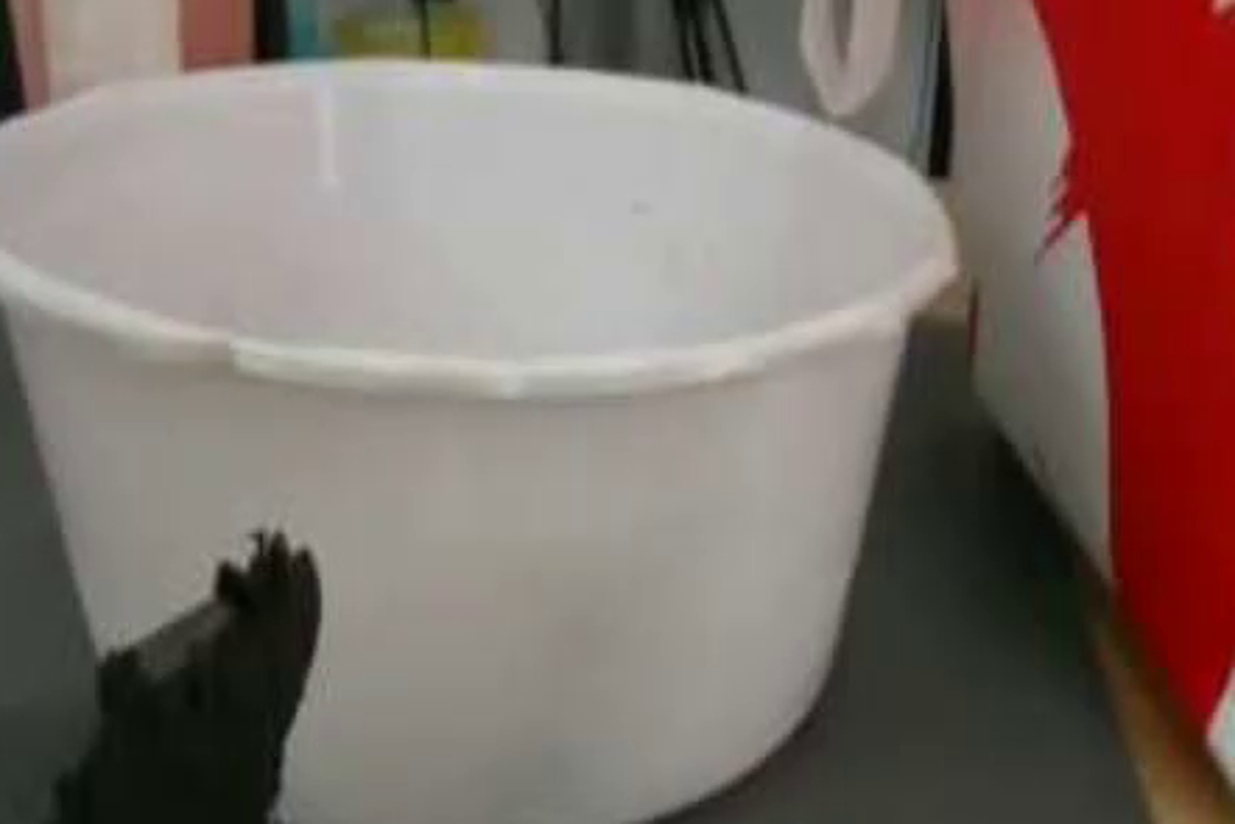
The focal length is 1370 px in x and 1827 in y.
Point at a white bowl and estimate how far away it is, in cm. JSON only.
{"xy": [602, 297], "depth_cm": 43.6}
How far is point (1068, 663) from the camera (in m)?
0.39
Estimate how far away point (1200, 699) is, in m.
0.34
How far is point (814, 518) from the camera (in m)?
0.30
